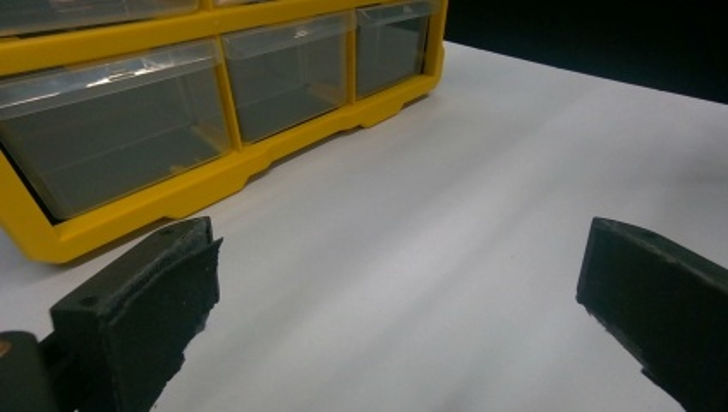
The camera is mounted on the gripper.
Q: Camera-to-surface at x=127, y=30 range?
A. 88 millimeters
B. 188 millimeters
A: B
Q: Distance of the surface at x=522, y=189 relative to the surface at x=90, y=347?
A. 126 millimeters
B. 286 millimeters
C. 83 millimeters
D. 190 millimeters
A: B
Q: How much farther away does the surface at x=522, y=189 sit than the surface at x=404, y=253?
A. 28 millimeters
B. 54 millimeters
A: B
Q: Between the surface at x=404, y=253 and the surface at x=244, y=366, how far is it?
A. 219 millimeters
B. 864 millimeters
C. 111 millimeters
D. 435 millimeters
A: C
Q: Is the surface at x=90, y=347 in excess of 90 millimeters from the lens?
A. No
B. Yes
A: A
Q: Depth reading at the surface at x=399, y=364?
A. 91 millimeters
B. 176 millimeters
C. 339 millimeters
A: B
